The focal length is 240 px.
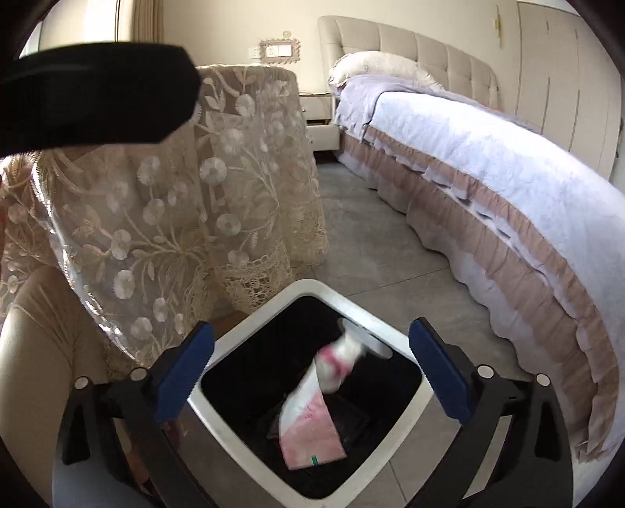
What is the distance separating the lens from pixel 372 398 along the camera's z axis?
0.33 meters

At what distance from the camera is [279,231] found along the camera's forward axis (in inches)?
10.51

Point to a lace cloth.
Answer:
(188, 203)

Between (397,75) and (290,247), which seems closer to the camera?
(290,247)

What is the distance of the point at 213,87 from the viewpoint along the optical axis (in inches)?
5.70

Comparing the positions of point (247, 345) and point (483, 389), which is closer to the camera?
point (483, 389)

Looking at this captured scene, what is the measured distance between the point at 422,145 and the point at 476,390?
78.7 cm

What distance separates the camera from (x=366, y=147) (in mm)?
1027

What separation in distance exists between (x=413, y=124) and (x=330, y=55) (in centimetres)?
98.1

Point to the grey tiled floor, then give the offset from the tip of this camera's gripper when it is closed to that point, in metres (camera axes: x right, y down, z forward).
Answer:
(371,250), offset (0.196, -0.059, 0.655)

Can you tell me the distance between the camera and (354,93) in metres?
0.97

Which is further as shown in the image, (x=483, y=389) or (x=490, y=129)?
(x=490, y=129)

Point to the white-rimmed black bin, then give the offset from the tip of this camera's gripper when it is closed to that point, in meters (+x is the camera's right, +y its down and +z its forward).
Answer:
(374, 324), offset (0.067, 0.038, 0.120)

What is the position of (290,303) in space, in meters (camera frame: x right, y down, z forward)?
(-0.025, 0.055, 0.280)

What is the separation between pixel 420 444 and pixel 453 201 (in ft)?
2.06

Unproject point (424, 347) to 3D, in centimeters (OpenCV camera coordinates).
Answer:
(4.9, 3.9, 9.0)

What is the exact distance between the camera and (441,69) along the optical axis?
1300mm

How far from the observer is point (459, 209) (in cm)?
58.0

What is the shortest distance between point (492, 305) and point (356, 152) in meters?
0.95

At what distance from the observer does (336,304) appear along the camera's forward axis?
27.2 centimetres
